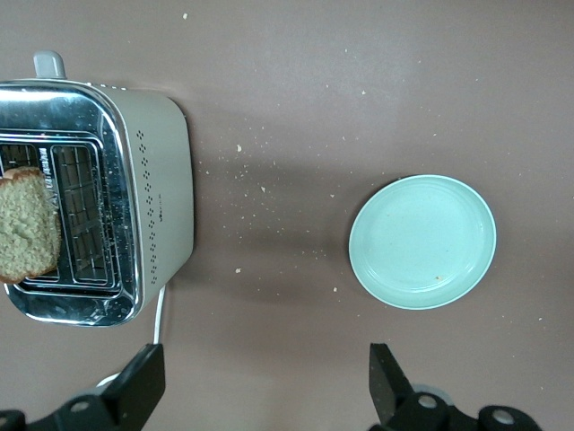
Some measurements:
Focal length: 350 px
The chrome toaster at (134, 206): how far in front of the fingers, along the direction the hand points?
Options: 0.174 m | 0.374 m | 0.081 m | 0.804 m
0.174 m
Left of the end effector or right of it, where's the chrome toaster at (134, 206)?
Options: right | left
left
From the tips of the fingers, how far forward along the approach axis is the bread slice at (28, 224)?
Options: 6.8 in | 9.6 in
6.8 in
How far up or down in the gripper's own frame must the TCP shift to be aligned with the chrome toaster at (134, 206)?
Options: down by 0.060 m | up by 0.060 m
up by 0.060 m
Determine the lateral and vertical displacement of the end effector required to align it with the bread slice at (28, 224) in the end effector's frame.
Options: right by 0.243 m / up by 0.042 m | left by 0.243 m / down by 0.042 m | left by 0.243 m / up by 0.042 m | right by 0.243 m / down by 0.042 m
left by 0.243 m / up by 0.042 m
